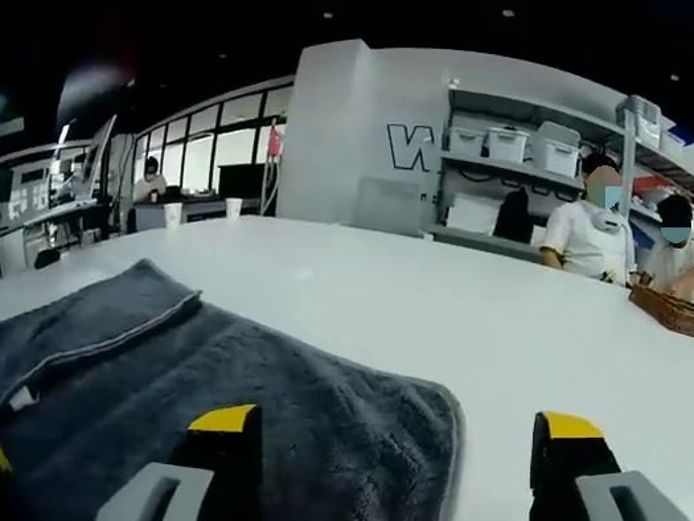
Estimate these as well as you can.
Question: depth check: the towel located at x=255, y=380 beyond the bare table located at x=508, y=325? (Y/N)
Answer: N

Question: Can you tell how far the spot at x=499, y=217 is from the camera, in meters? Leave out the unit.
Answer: 1.999

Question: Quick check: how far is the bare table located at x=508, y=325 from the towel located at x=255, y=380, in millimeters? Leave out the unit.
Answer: 309

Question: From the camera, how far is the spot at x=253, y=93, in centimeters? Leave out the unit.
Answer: 359.1

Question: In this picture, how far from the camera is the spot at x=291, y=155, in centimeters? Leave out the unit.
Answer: 271.9

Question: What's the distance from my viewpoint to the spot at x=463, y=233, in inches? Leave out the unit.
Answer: 74.7

